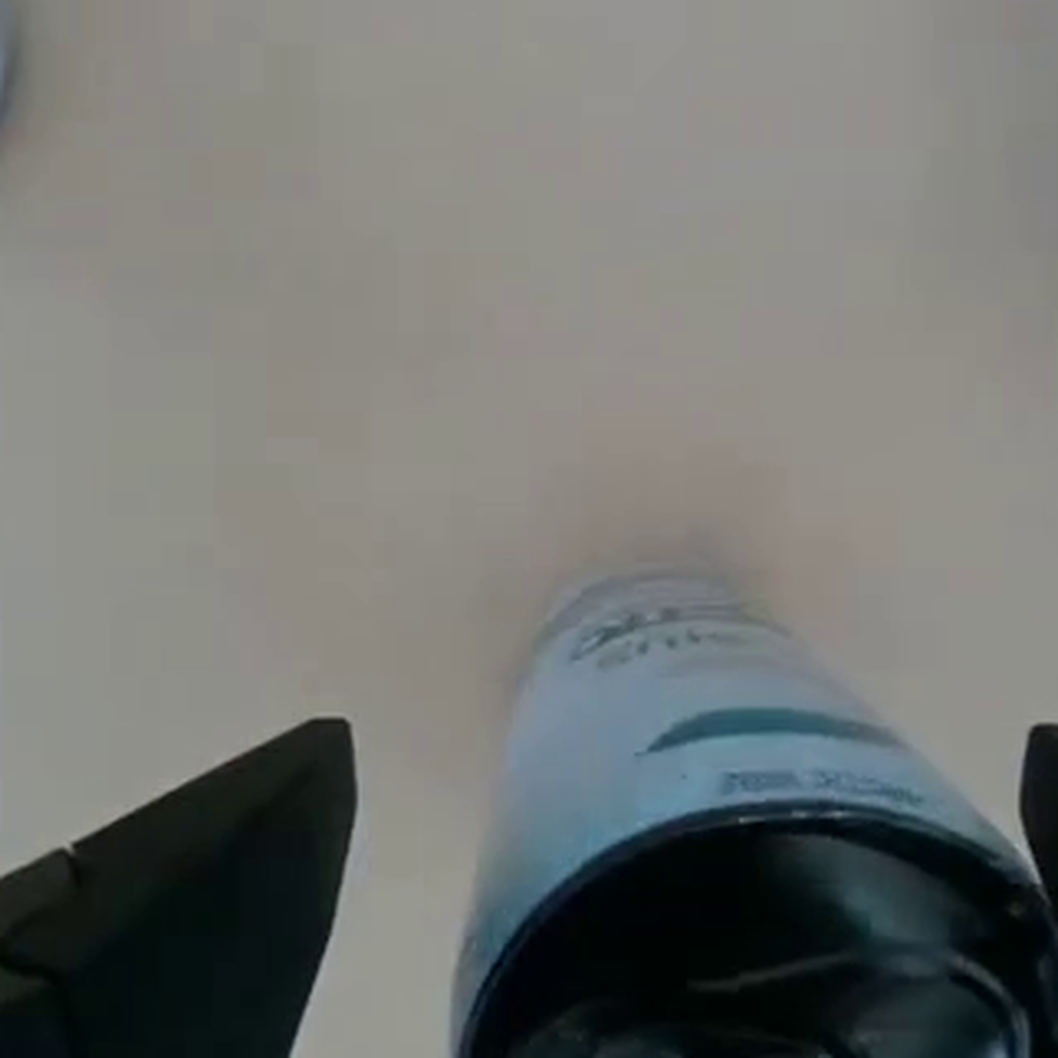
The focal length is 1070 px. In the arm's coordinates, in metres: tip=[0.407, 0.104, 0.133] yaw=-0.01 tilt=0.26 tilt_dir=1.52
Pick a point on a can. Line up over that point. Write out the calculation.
Can: pixel (767, 990)
Spot straight below the gripper: (637, 615)
Gap right in the image: about 0.005 m
Gap up in the image: about -0.016 m
Image right, in the arm's axes = (cos(yaw), sin(yaw)) = (cos(-0.01), sin(-0.01)) = (1.000, -0.010)
Image up, in the arm's axes = (-sin(yaw), cos(yaw)) = (0.010, 1.000)
Move = gap right * image right + gap up * image up = 0.005 * (1.000, -0.010) + (-0.016) * (0.010, 1.000) = (0.005, -0.016) m
New position = tip + move = (0.407, 0.104) + (0.005, -0.016) = (0.412, 0.088) m
Distance to move = sqrt(0.005^2 + (-0.016)^2) = 0.017 m
Lined up already (within 0.02 m)? 0.017 < 0.02, so yes
